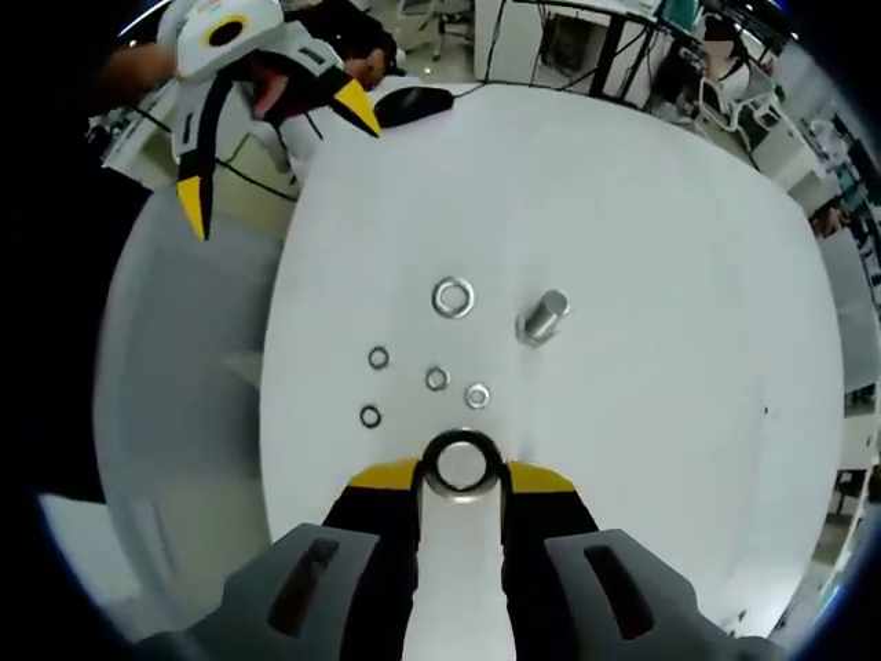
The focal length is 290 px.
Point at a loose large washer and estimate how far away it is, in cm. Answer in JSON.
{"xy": [454, 294], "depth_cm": 24.1}
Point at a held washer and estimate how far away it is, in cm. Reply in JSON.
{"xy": [431, 468], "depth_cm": 12.3}
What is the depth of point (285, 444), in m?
0.220
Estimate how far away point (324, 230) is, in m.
0.263
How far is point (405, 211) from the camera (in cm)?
26.2
